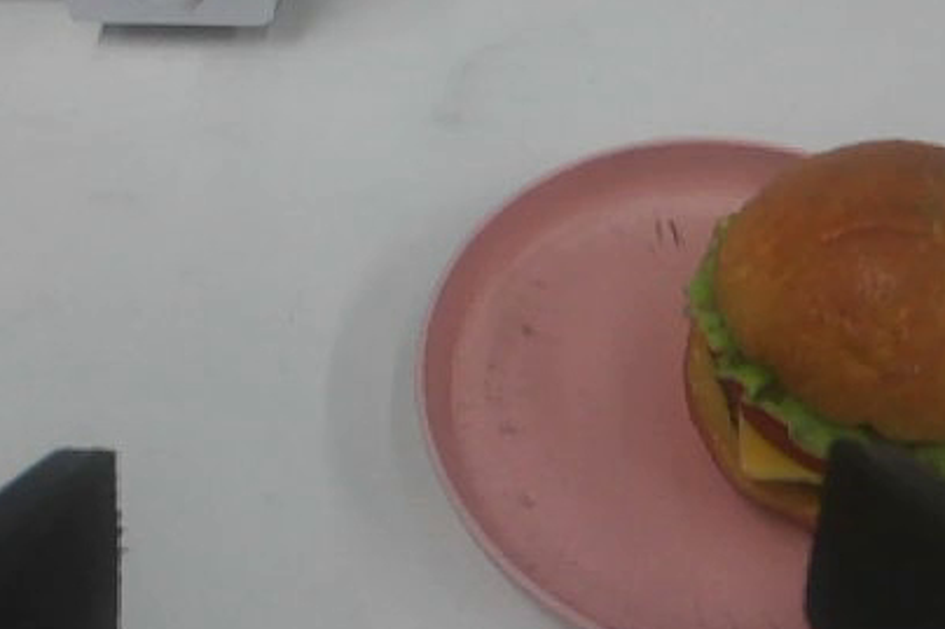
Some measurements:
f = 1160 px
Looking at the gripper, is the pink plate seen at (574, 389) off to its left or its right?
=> right
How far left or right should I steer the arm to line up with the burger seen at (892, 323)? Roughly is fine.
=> right by 12 centimetres
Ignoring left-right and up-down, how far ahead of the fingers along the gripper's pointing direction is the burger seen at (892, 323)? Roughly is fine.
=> ~18 centimetres
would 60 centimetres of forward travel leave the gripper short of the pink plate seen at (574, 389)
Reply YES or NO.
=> NO
